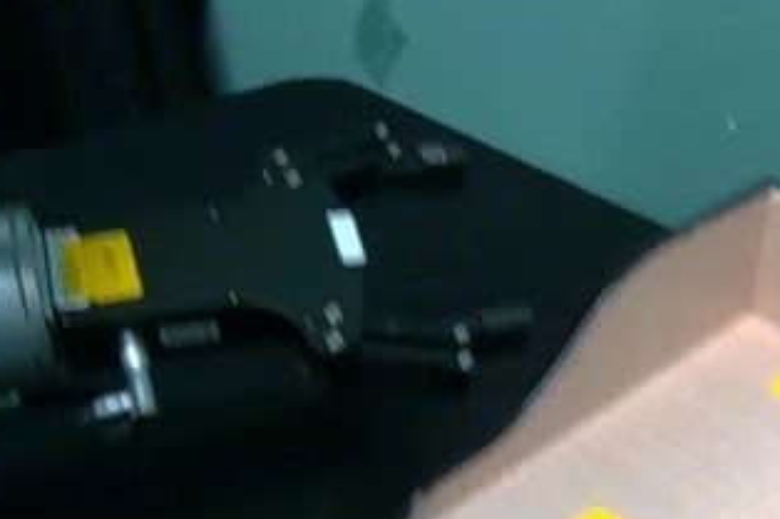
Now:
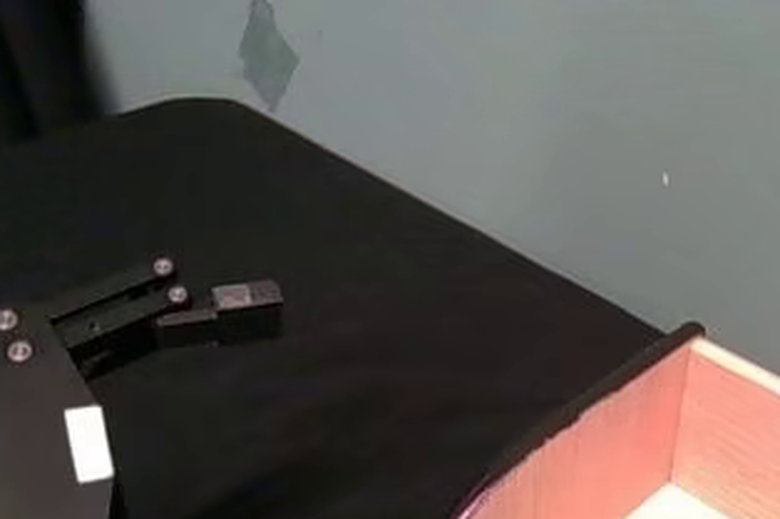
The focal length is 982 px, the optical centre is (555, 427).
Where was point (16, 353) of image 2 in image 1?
[290, 179]
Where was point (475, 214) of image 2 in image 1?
[562, 167]
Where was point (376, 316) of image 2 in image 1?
[485, 241]
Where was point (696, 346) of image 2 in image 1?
[774, 197]
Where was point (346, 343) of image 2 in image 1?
[462, 261]
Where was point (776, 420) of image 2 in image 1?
out of view
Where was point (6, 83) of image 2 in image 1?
[143, 67]
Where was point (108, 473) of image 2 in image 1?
[363, 260]
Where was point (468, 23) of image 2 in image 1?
out of view
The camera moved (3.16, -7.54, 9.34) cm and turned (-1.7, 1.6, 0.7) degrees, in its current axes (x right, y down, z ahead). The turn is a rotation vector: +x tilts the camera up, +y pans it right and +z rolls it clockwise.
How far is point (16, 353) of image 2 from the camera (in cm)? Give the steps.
Match in image 1: (290, 179)
Lens distortion: small
Corrected for the turn = (290, 179) rotated by (1.7, -1.6, -0.7) degrees = (255, 149)
Disparity in x = 255 − 16 = 239 px
Pixels from centre = 255 − 555 = -300 px
Depth = (focal length × move right − pixels from centre × move ahead) / disparity = (982 × 3.16 − (-300) × 9.34) / 239 = (3103.12 − (-2802)) / 239 = 5905.12 / 239 = 24.7 cm
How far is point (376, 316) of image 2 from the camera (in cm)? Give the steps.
Match in image 1: (485, 241)
Lens distortion: small
Corrected for the turn = (485, 241) rotated by (1.7, -1.6, -0.7) degrees = (454, 211)
Disparity in y = 211 − 316 = -105 px
Pixels from centre = 211 − 427 = -216 px
Depth = (focal length × move down − pixels from centre × move ahead) / disparity = (982 × (-7.54) − (-216) × 9.34) / (-105) = (-7404.28 − (-2017.44)) / (-105) = -5386.84 / (-105) = 51.3 cm
